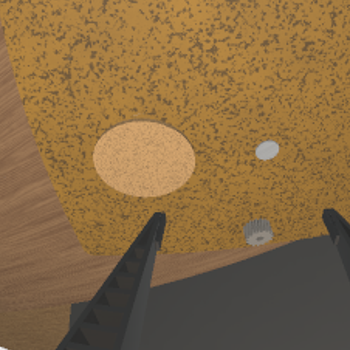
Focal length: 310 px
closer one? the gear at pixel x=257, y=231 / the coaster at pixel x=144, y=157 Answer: coaster
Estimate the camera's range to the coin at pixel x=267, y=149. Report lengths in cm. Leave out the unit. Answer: 25.5
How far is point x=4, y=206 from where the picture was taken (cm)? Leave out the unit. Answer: 30.6
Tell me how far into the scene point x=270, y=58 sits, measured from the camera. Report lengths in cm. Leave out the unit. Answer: 19.6
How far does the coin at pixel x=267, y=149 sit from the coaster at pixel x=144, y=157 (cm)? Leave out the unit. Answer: 10.3
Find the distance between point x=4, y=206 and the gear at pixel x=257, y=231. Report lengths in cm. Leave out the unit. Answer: 27.4
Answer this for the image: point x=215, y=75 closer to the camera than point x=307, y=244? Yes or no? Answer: Yes.
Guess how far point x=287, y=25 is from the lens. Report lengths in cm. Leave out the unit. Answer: 17.9
